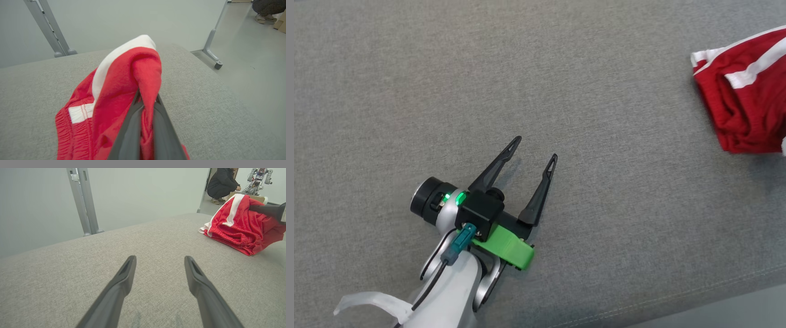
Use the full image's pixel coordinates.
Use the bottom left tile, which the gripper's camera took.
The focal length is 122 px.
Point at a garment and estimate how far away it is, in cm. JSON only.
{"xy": [241, 227], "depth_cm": 29.4}
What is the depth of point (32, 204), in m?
0.41
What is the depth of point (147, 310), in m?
0.15
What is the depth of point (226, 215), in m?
0.32
